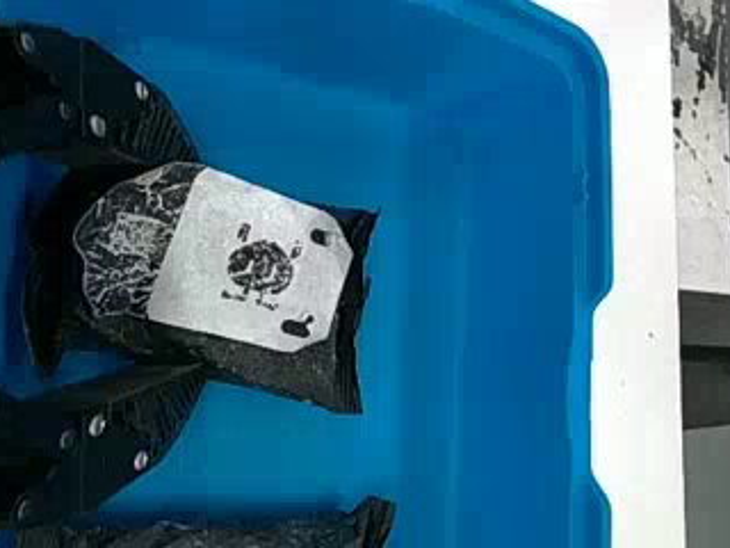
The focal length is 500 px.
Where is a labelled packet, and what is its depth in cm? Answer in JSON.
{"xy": [199, 268], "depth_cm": 15.5}
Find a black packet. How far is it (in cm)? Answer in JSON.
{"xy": [58, 304], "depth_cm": 15.7}
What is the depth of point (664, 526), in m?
0.331
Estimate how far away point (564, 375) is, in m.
0.213
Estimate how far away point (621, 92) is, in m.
0.348
